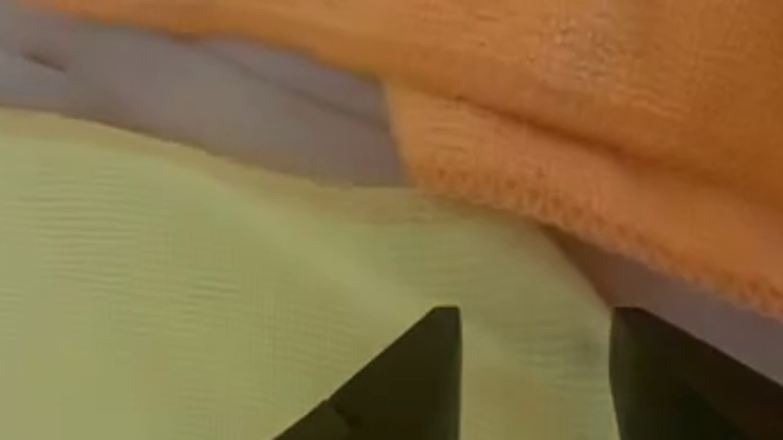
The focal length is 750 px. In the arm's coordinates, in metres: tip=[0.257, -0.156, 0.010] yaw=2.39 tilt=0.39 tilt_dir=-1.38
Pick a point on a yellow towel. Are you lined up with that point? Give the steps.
Yellow towel: at (53, 303)
Going straight down, the gripper lands at: (560, 304)
Gap right in the picture ≈ -0.113 m
Gap up in the picture ≈ -0.011 m
Picture right, in the arm's axes = (cos(yaw), sin(yaw)) = (cos(2.39), sin(2.39)) = (-0.731, 0.683)
Picture up, in the arm's axes = (-sin(yaw), cos(yaw)) = (-0.683, -0.731)
Move = gap right * picture right + gap up * picture up = -0.113 * (-0.731, 0.683) + (-0.011) * (-0.683, -0.731) = (0.090, -0.069) m
Target = tip + move = (0.257, -0.156) + (0.090, -0.069) = (0.347, -0.225) m
Length of the move = sqrt(0.090^2 + (-0.069)^2) = 0.113 m
Lined up (within 0.02 m)? 0.113 >= 0.02, so no
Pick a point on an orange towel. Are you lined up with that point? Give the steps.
Orange towel: at (765, 26)
Going straight down, the gripper lands at: (560, 304)
Gap right in the picture ≈ 0.030 m
Gap up in the picture ≈ 0.044 m
Picture right, in the arm's axes = (cos(yaw), sin(yaw)) = (cos(2.39), sin(2.39)) = (-0.731, 0.683)
Picture up, in the arm's axes = (-sin(yaw), cos(yaw)) = (-0.683, -0.731)
Move = gap right * picture right + gap up * picture up = 0.030 * (-0.731, 0.683) + 0.044 * (-0.683, -0.731) = (-0.052, -0.012) m
Target = tip + move = (0.257, -0.156) + (-0.052, -0.012) = (0.205, -0.168) m
Length of the move = sqrt((-0.052)^2 + (-0.012)^2) = 0.053 m
Lined up (within 0.02 m)? 0.053 >= 0.02, so no
